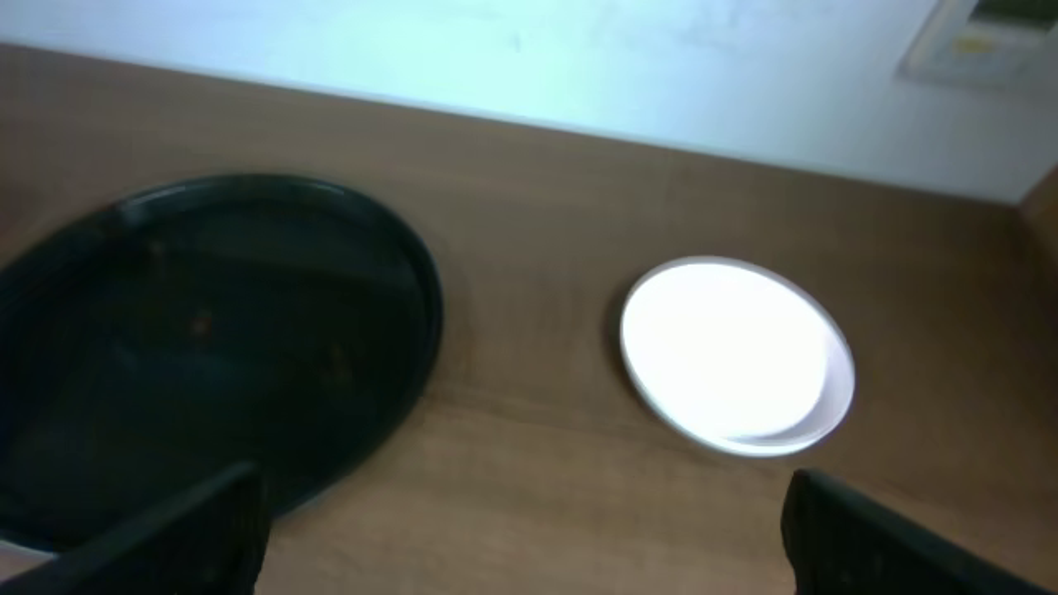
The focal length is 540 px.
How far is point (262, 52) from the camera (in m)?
0.653
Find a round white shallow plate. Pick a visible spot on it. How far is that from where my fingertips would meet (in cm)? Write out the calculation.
Where the fingertips would meet: pixel (523, 492), depth ≈ 9.5 cm
Round white shallow plate: pixel (733, 341), depth ≈ 47.4 cm
Forward = object depth - fingertip depth = 47.4 - 9.5 = 37.9 cm
Right of the fingertips ≈ 18.5 cm
Down from the fingertips ≈ 0.6 cm
Distance = √(forward² + right² + down²) = √(37.9² + 18.5² + 0.6²) = 42.2 cm
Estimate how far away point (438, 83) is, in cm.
65.8
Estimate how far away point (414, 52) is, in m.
0.632
